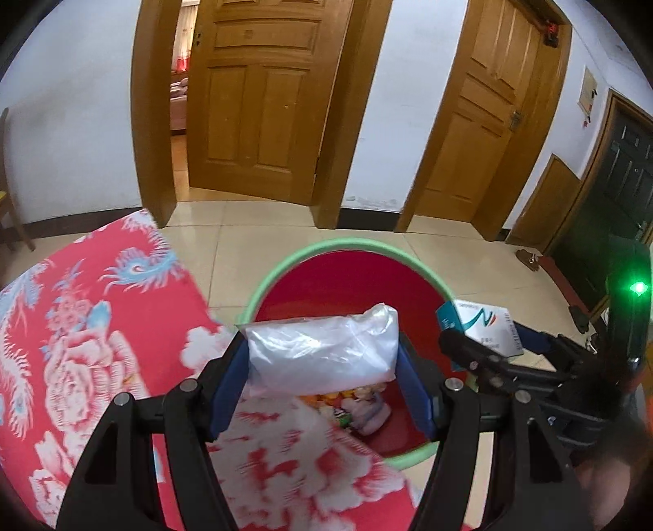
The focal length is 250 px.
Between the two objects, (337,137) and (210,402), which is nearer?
(210,402)

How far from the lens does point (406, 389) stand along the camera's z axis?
90 millimetres

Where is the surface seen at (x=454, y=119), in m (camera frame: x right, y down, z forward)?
(0.788, -0.904, 1.154)

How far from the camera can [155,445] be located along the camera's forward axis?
104 millimetres

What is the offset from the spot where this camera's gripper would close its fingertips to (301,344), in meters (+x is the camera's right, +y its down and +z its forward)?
(-0.009, -0.003, -0.028)

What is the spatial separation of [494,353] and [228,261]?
104.6cm

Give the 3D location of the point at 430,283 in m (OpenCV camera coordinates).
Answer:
(0.130, 0.016, 0.284)

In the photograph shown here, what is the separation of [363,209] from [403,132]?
1.501 ft

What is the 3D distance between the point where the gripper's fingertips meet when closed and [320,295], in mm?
203

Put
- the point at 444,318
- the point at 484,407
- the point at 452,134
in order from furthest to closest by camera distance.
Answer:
the point at 452,134, the point at 444,318, the point at 484,407

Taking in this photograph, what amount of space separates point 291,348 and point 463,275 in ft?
4.673

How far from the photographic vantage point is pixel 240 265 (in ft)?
3.360

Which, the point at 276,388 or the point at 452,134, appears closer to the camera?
the point at 276,388

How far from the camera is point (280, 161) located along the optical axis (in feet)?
4.142

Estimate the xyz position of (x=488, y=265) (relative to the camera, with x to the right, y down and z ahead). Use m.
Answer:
(1.106, -0.033, 1.418)

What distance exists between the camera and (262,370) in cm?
10.1

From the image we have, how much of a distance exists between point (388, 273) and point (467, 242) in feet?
5.214

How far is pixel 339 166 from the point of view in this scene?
3.507 feet

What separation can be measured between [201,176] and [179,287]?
141.7 centimetres

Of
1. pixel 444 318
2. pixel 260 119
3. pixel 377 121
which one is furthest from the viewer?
pixel 260 119

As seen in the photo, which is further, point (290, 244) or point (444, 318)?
point (290, 244)

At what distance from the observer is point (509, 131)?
1213 millimetres

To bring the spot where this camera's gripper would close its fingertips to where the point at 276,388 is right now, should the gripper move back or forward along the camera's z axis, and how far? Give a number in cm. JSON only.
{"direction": "back", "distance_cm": 2.8}

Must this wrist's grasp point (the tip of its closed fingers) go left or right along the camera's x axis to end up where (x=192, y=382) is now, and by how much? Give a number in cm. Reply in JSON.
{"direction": "left", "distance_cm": 4.5}

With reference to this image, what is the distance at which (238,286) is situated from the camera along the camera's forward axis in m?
0.947

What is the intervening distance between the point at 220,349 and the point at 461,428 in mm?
166

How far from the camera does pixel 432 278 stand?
11.04 inches
